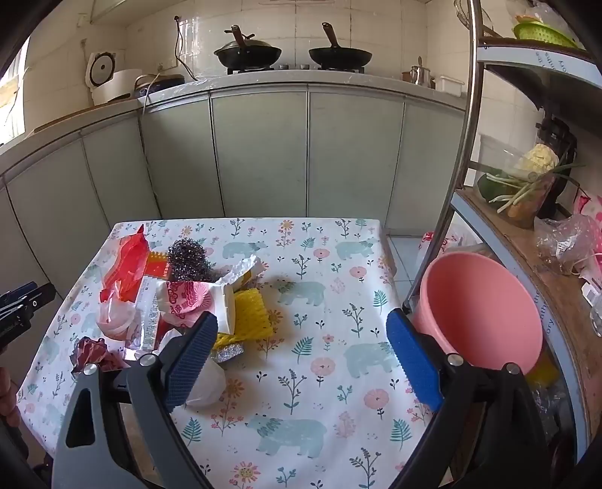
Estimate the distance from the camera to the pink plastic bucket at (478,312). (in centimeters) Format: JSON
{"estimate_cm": 32.1}
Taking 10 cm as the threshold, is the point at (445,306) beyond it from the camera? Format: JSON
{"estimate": true}
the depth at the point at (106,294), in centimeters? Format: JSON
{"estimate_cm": 21.0}
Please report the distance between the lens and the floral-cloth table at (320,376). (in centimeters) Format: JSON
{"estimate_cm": 19.1}
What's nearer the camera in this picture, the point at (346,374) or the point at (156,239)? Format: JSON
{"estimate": "point at (346,374)"}
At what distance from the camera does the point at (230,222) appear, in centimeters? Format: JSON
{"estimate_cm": 37.0}
